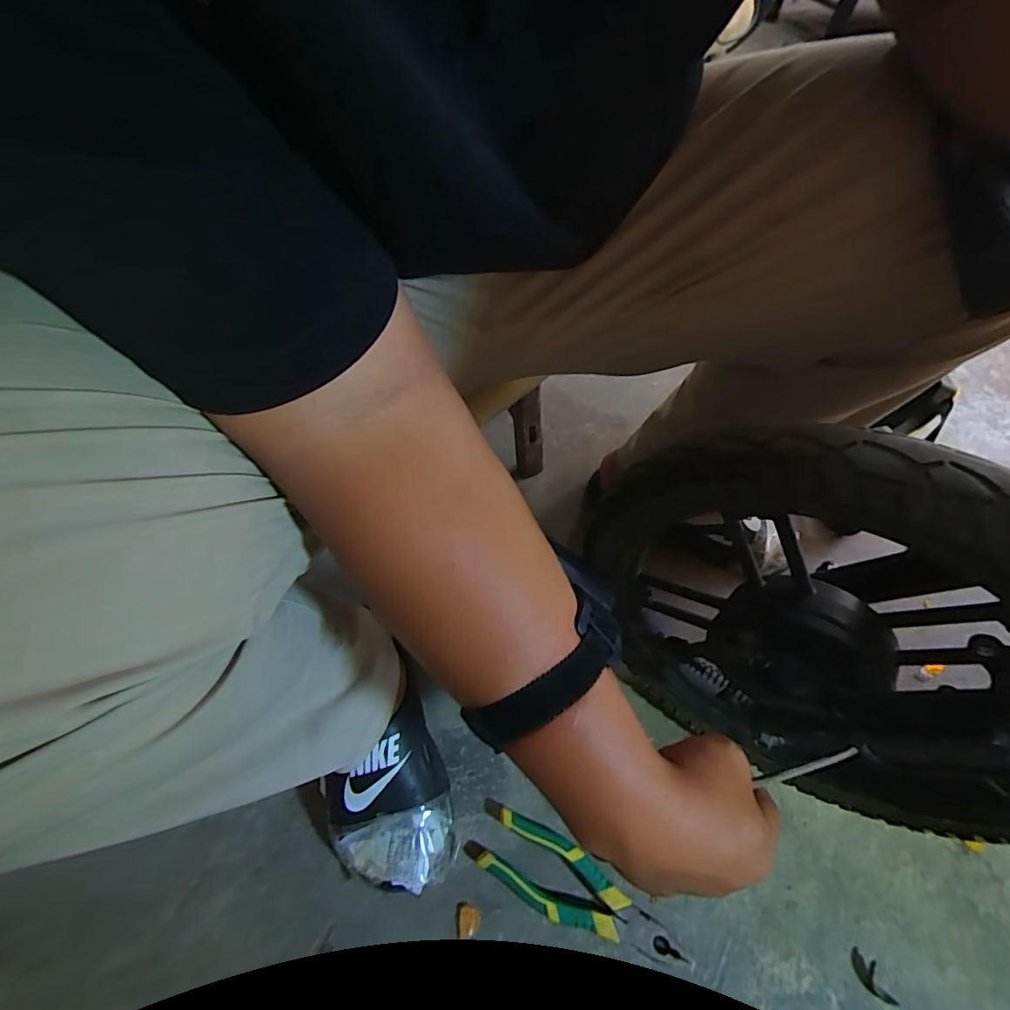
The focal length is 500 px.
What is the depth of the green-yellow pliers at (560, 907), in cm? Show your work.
Edge pixels: (487, 813), (680, 950)
Real size across the view ≈ 22.2 cm
Size in the image = √((680 - 487)² + (950 - 813)²) = 237 px
Distance from the camera = focal length · real size / size in the image = 500 · 22.2 / 237 = 46.8 cm
